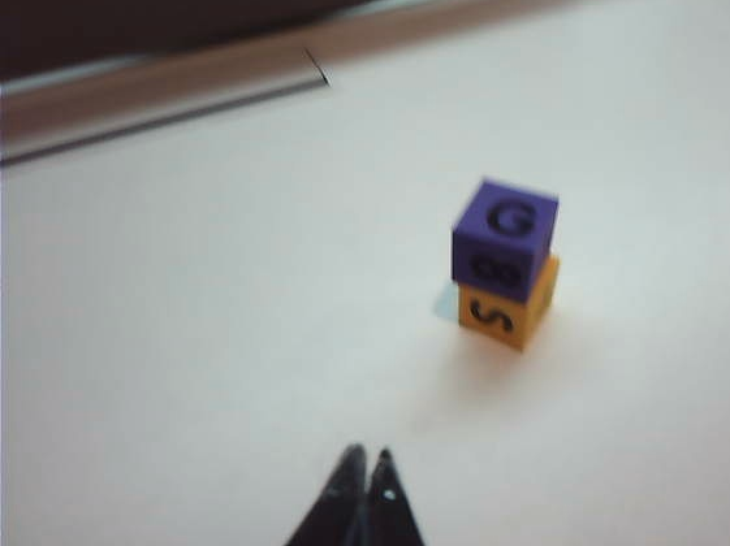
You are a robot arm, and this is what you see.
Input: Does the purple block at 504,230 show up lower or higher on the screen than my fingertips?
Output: higher
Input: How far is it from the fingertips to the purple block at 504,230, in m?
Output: 0.257 metres
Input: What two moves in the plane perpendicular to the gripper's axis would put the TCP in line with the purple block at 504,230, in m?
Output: 0.052 metres right; 0.084 metres down
